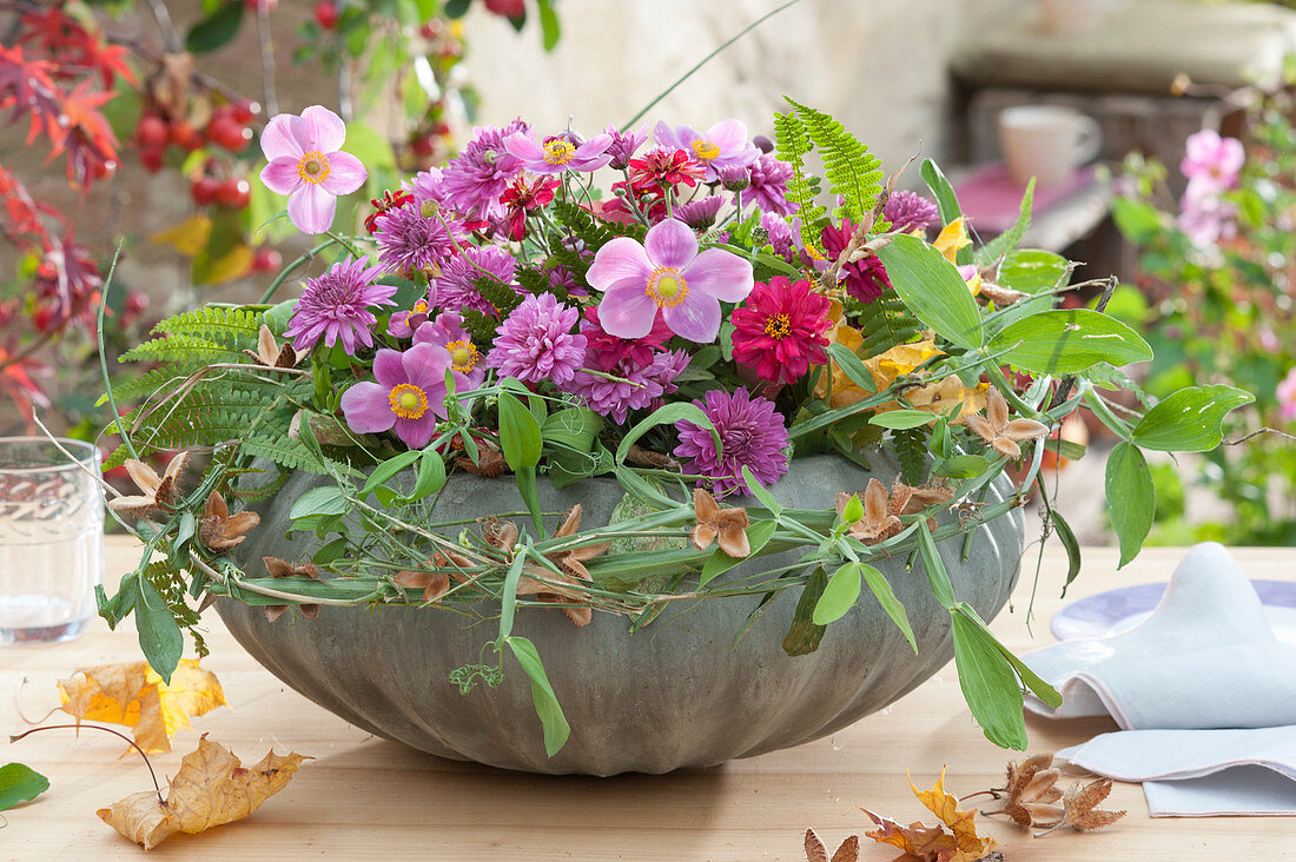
(1) How long is the flower arrangement please?
Solution: 46.1 cm.
(2) How long is the ribbed stone planter please?
Solution: 30.8 cm.
(3) How long is the pink anemone flower at (666, 284) please?
Solution: 6.4 cm.
(4) How long is the green leaf at (1068, 342) please?
Solution: 6.3 cm.
(5) width of the green leaf at (1068, 342)?
Solution: 2.6 cm.
(6) How far off is the pink anemone flower at (666, 284) from whoever took this picture?
Solution: 78.6 cm.
